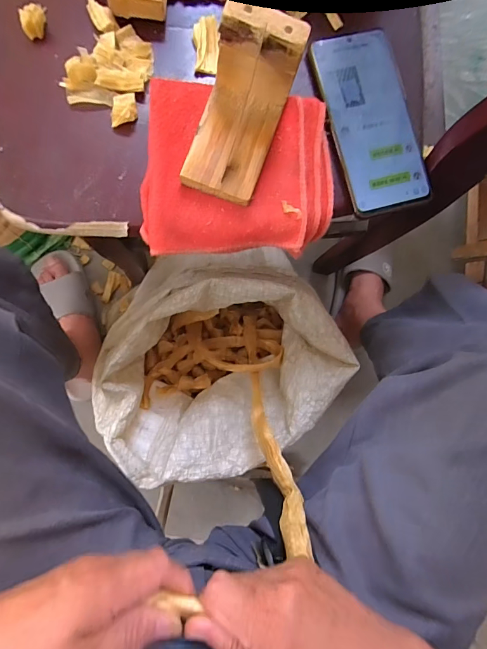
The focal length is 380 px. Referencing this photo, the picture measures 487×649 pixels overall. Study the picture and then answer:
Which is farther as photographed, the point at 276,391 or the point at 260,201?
the point at 276,391

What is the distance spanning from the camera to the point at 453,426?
31.8cm

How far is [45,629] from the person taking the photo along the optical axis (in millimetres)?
212

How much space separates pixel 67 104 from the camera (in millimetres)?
317

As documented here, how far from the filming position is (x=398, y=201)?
339 millimetres

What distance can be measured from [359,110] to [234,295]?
248 mm

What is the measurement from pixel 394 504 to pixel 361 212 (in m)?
0.258

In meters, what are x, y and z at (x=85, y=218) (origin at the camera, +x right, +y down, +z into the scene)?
(-0.131, -0.088, 0.315)

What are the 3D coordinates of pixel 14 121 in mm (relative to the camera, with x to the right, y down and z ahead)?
(-190, -168, 313)

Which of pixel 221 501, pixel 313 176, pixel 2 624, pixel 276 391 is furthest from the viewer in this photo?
pixel 221 501

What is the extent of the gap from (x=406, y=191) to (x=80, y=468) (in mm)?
403

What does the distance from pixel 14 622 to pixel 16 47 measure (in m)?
0.421

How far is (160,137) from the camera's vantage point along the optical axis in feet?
1.029

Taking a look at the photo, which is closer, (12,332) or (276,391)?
(12,332)

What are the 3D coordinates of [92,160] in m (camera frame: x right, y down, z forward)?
(-0.128, -0.139, 0.320)

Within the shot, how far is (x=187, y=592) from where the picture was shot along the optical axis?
26.3 cm

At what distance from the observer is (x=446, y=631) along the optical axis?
0.297 metres

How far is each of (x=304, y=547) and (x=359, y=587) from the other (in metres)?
0.051

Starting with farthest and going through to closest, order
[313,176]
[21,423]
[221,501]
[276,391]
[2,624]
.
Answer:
[221,501] > [276,391] > [313,176] > [21,423] > [2,624]

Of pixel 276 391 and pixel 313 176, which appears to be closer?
pixel 313 176

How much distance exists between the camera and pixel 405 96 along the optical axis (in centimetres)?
35.3

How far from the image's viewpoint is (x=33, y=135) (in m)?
0.316

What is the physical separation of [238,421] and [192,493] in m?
0.292
